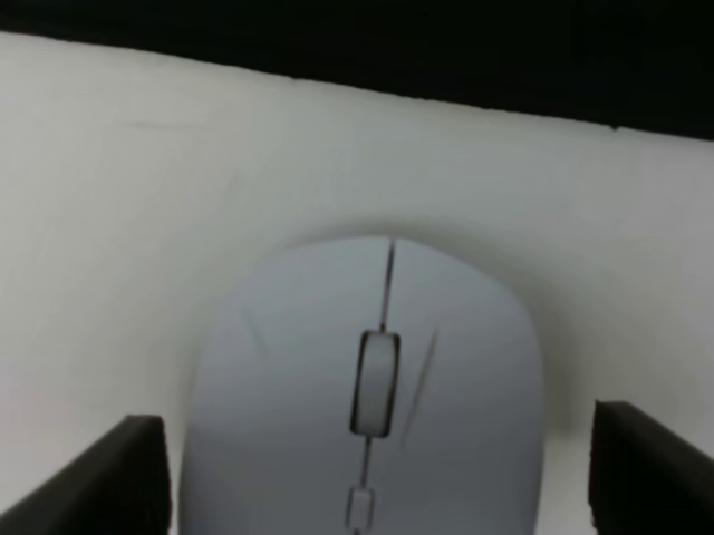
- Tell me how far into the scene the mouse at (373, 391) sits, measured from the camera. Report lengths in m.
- approximately 0.113 m
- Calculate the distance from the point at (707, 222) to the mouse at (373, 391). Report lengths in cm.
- approximately 7.3 cm
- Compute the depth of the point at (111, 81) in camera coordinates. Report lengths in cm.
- approximately 12.4 cm
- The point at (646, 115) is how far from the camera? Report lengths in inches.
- approximately 4.8 in
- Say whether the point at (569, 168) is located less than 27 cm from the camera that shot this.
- yes
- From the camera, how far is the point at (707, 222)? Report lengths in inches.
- approximately 5.1 in
